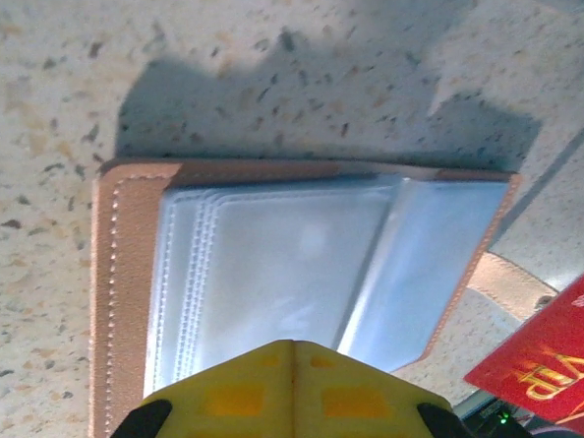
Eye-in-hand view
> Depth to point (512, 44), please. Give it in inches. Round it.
around 5 inches
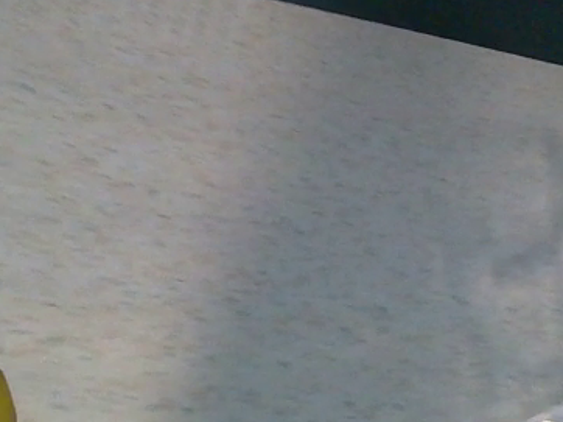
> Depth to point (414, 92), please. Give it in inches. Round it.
around 18 inches
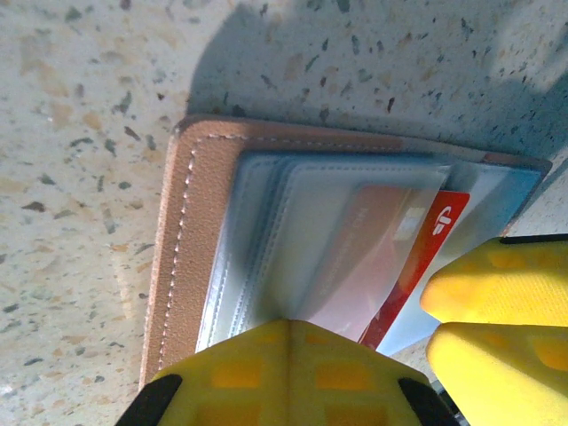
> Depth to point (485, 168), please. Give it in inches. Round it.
around 5 inches
